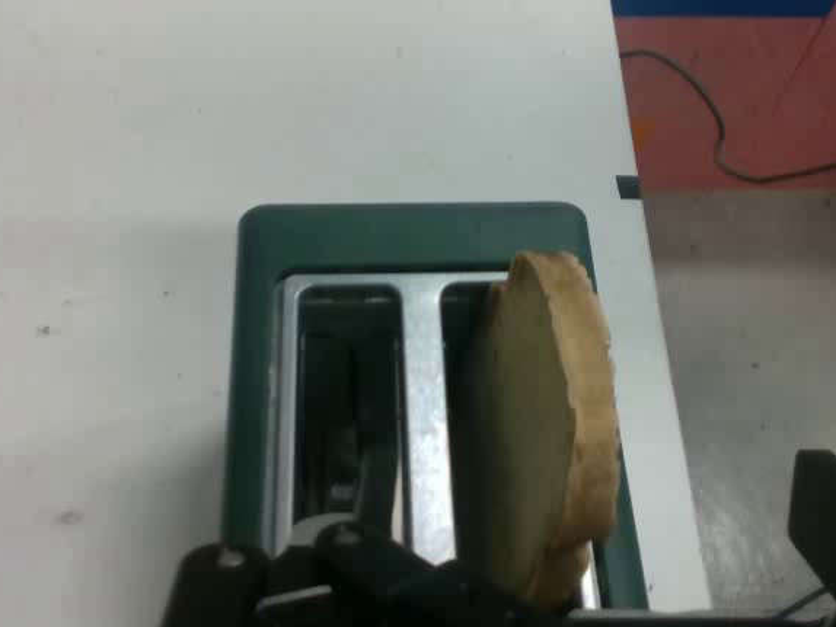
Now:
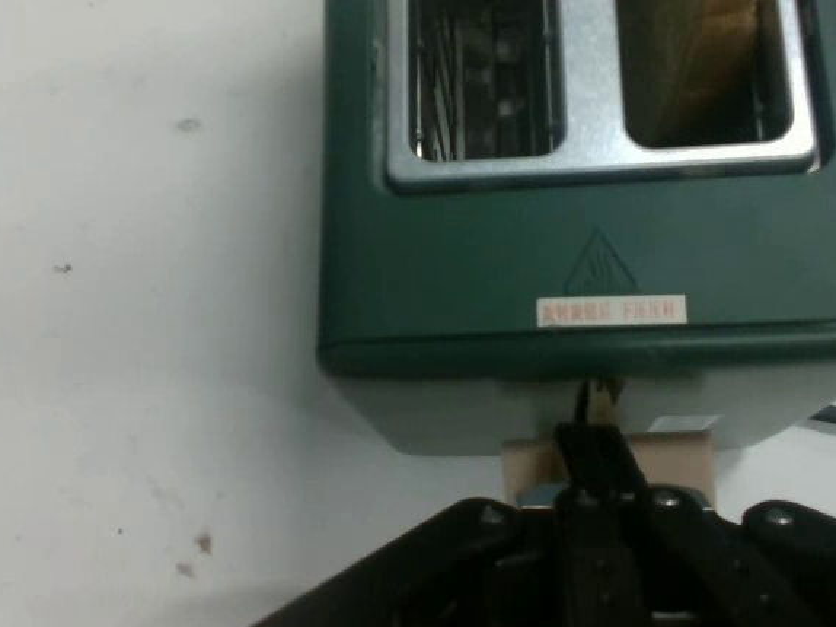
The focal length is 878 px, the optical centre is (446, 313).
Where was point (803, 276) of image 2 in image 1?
out of view
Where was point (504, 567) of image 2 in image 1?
out of view
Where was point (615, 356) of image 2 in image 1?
out of view
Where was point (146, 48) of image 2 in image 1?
[34, 439]
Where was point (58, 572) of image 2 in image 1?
out of view
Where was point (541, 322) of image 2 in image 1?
out of view
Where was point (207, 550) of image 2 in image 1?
out of view
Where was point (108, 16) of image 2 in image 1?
[0, 406]
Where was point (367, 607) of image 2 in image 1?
on the gripper
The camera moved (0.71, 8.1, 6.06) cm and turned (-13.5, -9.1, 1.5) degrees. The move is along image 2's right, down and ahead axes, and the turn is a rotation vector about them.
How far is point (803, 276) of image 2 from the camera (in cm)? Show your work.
In image 1: out of view, so can't triangulate
Depth by eye ≈ 18.3 cm
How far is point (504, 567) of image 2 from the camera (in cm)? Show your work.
In image 1: out of view, so can't triangulate
Depth by eye ≈ 13.0 cm
